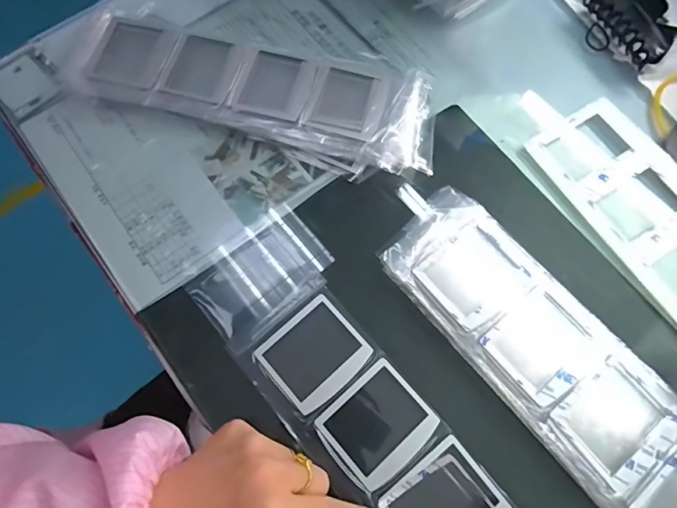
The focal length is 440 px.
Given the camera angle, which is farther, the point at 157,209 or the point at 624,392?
the point at 157,209

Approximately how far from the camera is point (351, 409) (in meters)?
0.307

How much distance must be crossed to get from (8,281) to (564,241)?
1870 millimetres

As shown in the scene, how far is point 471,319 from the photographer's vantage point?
310mm

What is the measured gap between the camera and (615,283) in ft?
1.105

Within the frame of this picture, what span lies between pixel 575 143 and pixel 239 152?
0.288 m

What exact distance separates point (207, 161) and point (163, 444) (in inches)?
8.78

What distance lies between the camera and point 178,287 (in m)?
0.342

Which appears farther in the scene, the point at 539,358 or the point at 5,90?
the point at 5,90

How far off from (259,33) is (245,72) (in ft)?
0.229

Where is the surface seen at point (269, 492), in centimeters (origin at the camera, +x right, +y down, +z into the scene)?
(-3.7, 12.7, 23.6)

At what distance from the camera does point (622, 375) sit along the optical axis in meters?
0.299

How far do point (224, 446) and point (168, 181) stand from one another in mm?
219

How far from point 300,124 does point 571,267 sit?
0.245 m

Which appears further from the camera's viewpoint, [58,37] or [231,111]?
[58,37]

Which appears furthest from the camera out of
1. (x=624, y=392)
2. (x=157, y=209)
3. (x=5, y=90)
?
(x=5, y=90)

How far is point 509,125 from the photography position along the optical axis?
0.388 meters

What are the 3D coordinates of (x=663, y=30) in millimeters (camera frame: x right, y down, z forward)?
(279, -192, 377)

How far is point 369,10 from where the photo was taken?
1.442 ft

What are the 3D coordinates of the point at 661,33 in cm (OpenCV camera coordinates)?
(27.9, -19.0, 37.8)

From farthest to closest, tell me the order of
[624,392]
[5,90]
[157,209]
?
[5,90], [157,209], [624,392]

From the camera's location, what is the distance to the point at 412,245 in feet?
1.093

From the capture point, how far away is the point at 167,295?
33.9 centimetres
